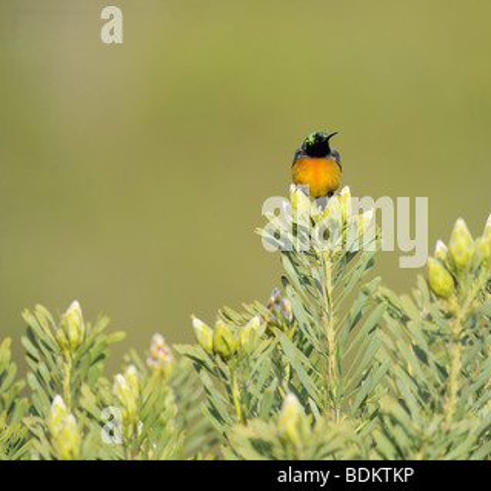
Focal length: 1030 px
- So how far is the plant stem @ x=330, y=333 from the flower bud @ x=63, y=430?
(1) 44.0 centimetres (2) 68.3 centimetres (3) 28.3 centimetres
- (3) 28.3 centimetres
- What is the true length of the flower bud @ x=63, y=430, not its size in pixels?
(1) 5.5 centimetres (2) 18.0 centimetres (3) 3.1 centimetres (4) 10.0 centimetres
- (1) 5.5 centimetres
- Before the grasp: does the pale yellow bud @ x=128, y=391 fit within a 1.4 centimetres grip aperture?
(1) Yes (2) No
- (2) No
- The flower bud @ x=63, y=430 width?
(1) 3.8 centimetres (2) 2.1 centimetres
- (2) 2.1 centimetres
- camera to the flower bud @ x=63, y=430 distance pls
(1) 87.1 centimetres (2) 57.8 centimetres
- (1) 87.1 centimetres
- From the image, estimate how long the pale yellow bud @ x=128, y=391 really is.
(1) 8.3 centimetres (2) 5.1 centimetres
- (2) 5.1 centimetres
